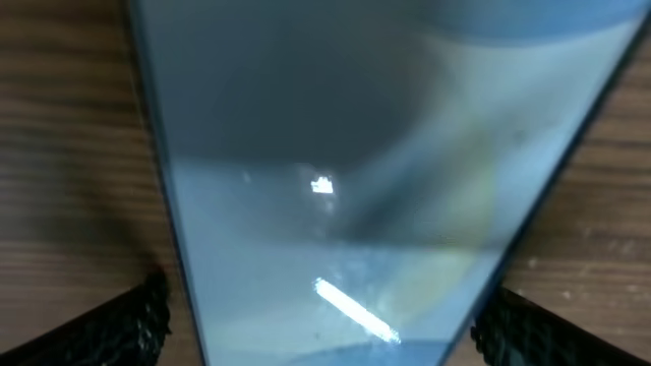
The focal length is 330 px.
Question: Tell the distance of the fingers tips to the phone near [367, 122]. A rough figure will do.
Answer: about 6cm

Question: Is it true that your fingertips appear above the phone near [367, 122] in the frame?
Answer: no

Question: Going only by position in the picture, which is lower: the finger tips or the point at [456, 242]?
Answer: the finger tips

